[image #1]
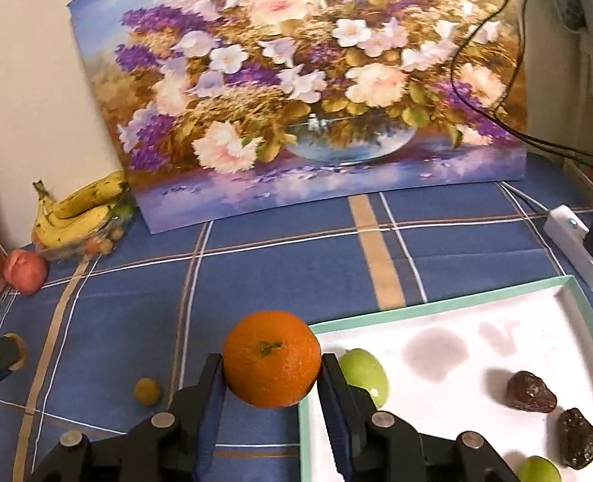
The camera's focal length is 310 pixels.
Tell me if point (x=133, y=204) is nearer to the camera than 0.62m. Yes
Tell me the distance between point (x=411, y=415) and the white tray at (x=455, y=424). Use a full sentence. Measured in 3D, the distance from point (x=411, y=415) to the white tray at (x=455, y=424) is 0.039m.
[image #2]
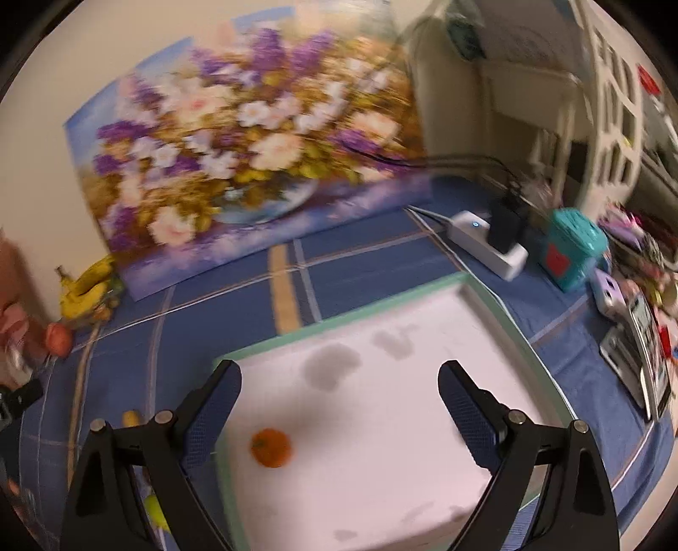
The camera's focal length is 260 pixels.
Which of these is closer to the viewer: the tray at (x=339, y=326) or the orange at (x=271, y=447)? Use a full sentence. Looking at the tray at (x=339, y=326) and the orange at (x=271, y=447), what sits nearer the lens is the orange.
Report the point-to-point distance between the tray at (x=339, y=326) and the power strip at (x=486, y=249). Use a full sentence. The distance separating the tray at (x=339, y=326) and the power strip at (x=486, y=249) is roughly 0.215m.
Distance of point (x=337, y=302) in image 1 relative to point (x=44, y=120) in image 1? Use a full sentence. The vector from point (x=44, y=120) in image 1 to point (x=337, y=302) in image 1 has a length of 0.544m.
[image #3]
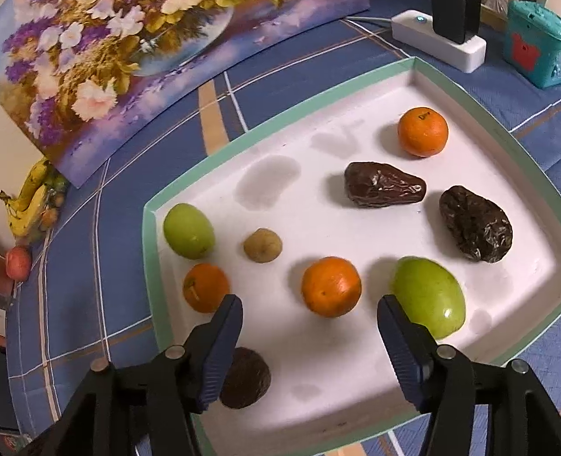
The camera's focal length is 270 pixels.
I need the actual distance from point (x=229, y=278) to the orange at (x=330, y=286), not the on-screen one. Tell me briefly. Going straight from point (x=229, y=278) to the orange at (x=330, y=286) covers 0.088m.
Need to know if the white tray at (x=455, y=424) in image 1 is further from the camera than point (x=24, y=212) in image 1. No
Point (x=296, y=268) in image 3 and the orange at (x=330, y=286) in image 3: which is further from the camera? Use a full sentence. Of point (x=296, y=268) in image 3 and the orange at (x=330, y=286) in image 3, the more distant from the viewpoint is point (x=296, y=268) in image 3.
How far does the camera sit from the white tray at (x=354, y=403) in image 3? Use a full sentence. In camera coordinates, the white tray at (x=354, y=403) in image 3 has a depth of 0.137m.
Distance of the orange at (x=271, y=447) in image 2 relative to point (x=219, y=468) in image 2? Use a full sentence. The orange at (x=271, y=447) in image 2 lies at a distance from point (x=219, y=468) in image 2 of about 0.076m.
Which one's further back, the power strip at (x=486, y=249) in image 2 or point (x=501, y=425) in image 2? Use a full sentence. Of the power strip at (x=486, y=249) in image 2 and point (x=501, y=425) in image 2, the more distant from the viewpoint is the power strip at (x=486, y=249) in image 2.
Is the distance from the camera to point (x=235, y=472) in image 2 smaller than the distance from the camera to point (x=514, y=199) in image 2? Yes
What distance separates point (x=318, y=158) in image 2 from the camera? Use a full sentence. From where the picture was taken, point (x=318, y=158) in image 2 is about 0.352m away.
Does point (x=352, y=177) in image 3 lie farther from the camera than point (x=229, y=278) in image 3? No
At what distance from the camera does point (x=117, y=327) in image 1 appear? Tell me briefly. The depth of point (x=117, y=327) in image 1 is 0.309m.
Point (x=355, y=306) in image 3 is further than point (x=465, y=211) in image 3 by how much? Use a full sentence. The offset in depth of point (x=355, y=306) in image 3 relative to point (x=465, y=211) in image 3 is 0.028m.
